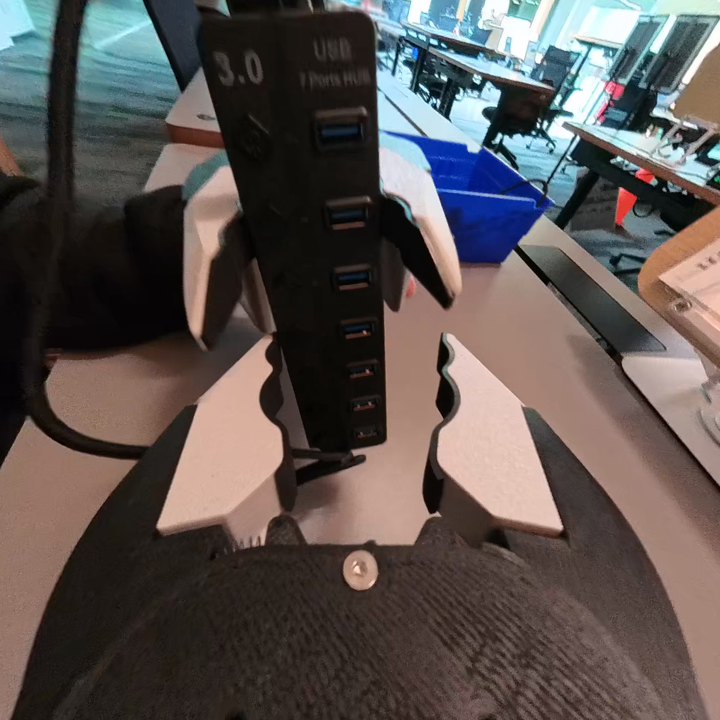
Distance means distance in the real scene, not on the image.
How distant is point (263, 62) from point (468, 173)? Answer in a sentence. My estimate is 58.6 centimetres.
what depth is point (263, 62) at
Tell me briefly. 7.8 centimetres, roughly.
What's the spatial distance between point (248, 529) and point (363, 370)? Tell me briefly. Looks like 8.5 centimetres.
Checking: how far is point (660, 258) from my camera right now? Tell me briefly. 31.0 centimetres or so.
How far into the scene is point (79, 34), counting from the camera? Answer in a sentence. It's about 6.5 centimetres away.
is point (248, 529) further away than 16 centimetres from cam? No
